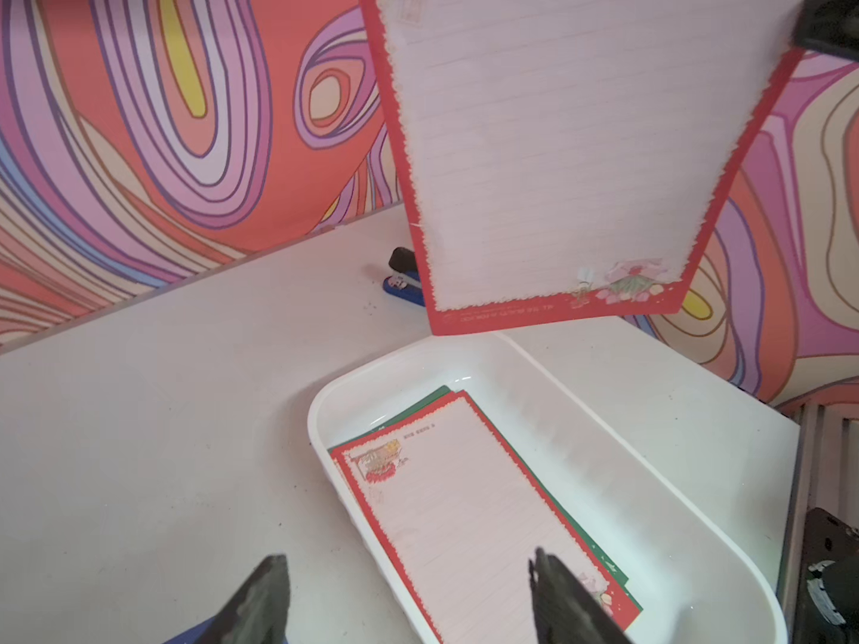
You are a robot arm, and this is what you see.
Question: If the end effector travels 20 in straight along where it's pointed, does it stop short of the storage box at x=634, y=462? Yes or no?
Answer: no

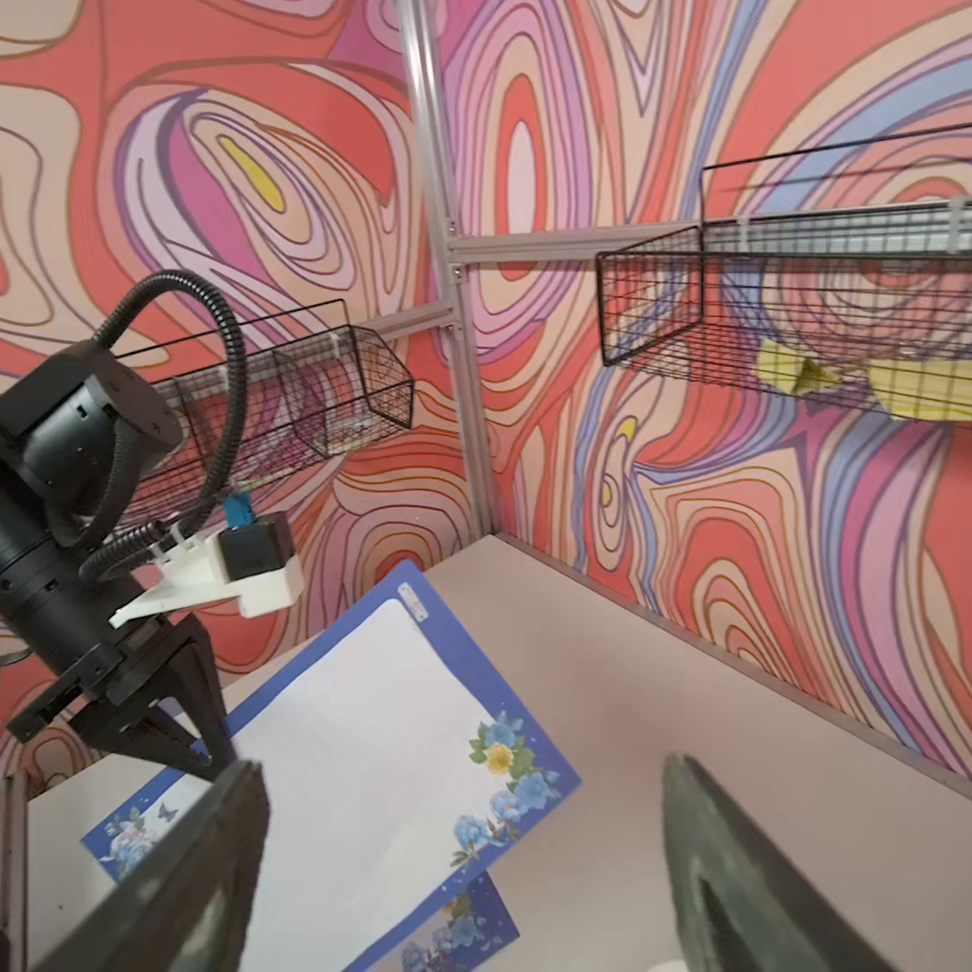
Question: If the end effector travels 3 in straight along where it's pointed, does it stop short of the blue-bordered sheet at x=371, y=750? Yes or no?
Answer: yes

